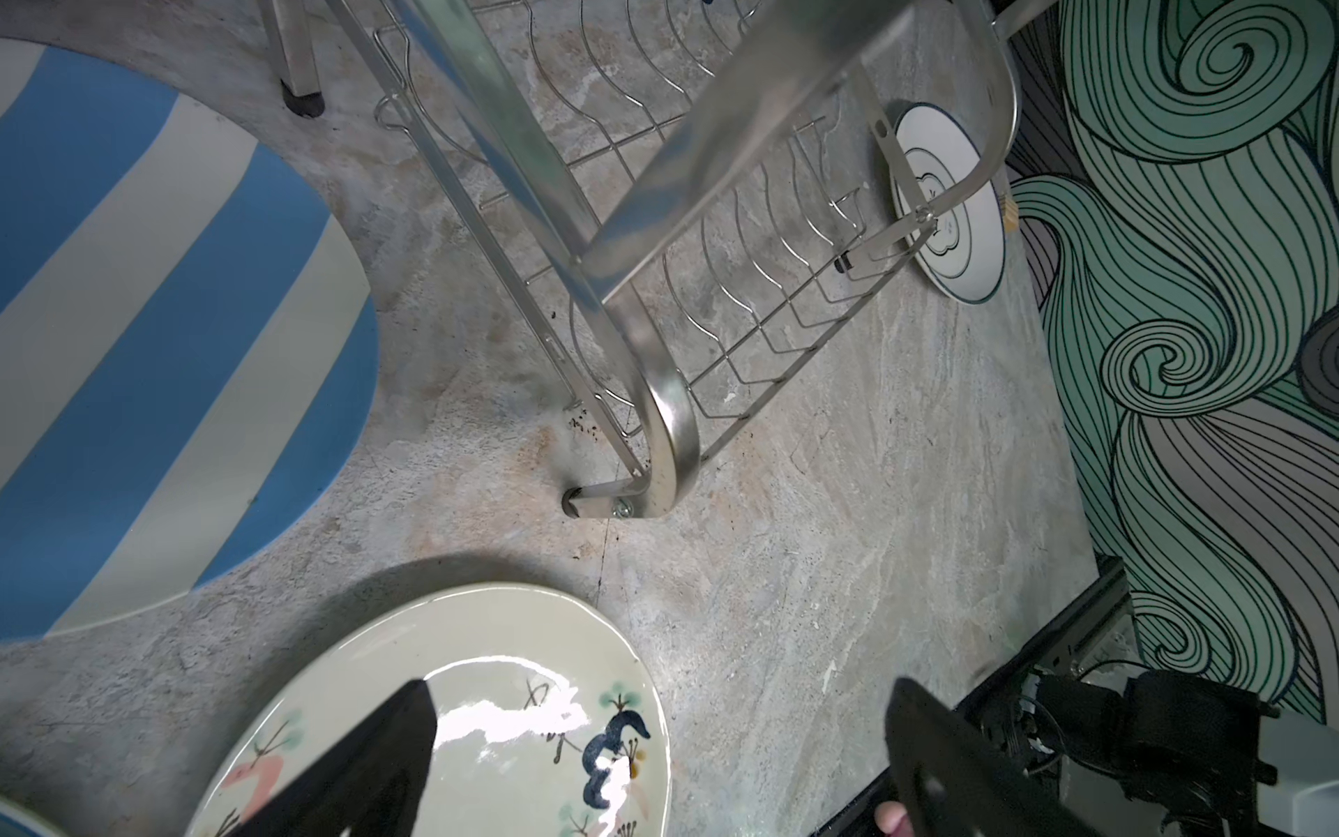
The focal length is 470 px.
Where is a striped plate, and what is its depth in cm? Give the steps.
Location: (188, 323)
Opposite edges: (188, 97), (188, 590)
Span in pixels = 590 - 97 = 493 px
Actual span ≈ 18.7 cm
Depth = focal length * actual span / span in pixels = 470 * 18.7 / 493 = 17.8 cm
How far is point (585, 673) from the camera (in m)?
0.245
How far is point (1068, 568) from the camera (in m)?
0.556
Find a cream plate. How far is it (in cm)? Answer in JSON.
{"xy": [537, 678], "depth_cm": 23.6}
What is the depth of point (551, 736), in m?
0.237
